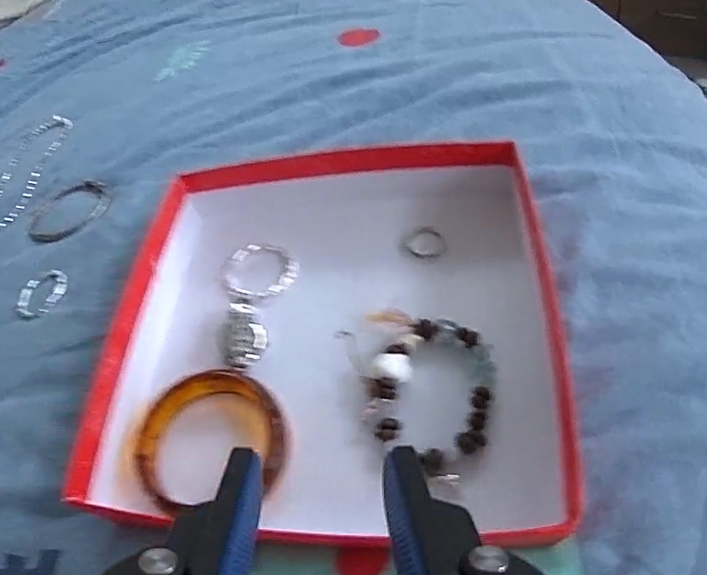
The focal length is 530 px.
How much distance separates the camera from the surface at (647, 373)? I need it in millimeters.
210
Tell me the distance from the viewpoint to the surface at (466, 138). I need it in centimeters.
34.2
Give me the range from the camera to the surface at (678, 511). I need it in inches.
6.5
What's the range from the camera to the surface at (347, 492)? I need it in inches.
8.1
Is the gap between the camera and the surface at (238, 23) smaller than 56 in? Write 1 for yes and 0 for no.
1
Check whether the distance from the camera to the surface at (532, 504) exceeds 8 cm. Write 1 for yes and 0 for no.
1
